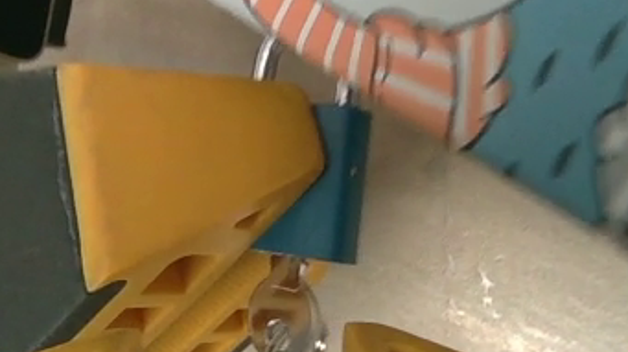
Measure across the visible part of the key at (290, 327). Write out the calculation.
Physical size ≈ 1.3 cm
Edges: (249, 336), (323, 320)
Size in pixels = √((323 - 249)² + (336 - 320)²) = 76 px
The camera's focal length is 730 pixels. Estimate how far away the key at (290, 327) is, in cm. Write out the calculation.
Depth = focal length · physical size / size in pixels = 730 · 1.3 / 76 = 12.5 cm
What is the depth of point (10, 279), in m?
0.111
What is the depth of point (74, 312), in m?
0.103
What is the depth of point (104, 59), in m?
0.255
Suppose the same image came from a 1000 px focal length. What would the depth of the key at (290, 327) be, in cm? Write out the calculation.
Depth = focal length · physical size / size in pixels = 1000 · 1.3 / 76 = 17.1 cm
